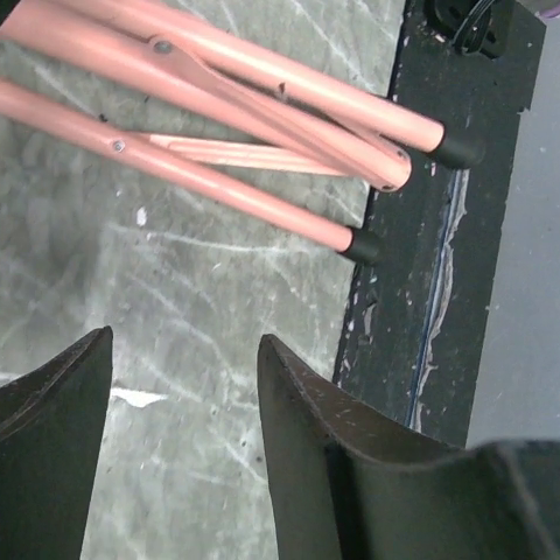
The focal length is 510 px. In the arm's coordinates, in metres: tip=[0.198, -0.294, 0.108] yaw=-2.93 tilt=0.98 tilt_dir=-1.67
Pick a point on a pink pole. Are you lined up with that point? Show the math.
Pink pole: at (91, 133)
Going straight down, the gripper lands at: (109, 323)
Error right in the image: about -0.013 m
Error up in the image: about 0.083 m
Image right, in the arm's axes = (cos(yaw), sin(yaw)) = (cos(-2.93), sin(-2.93)) = (-0.978, -0.210)
Image up, in the arm's axes = (-sin(yaw), cos(yaw)) = (0.210, -0.978)
Move = error right * image right + error up * image up = -0.013 * (-0.978, -0.210) + 0.083 * (0.210, -0.978) = (0.030, -0.078) m
New position = tip + move = (0.198, -0.294) + (0.030, -0.078) = (0.228, -0.372) m
Length of the move = sqrt(0.030^2 + (-0.078)^2) = 0.084 m
Lined up (within 0.02 m)? 0.084 >= 0.02, so no
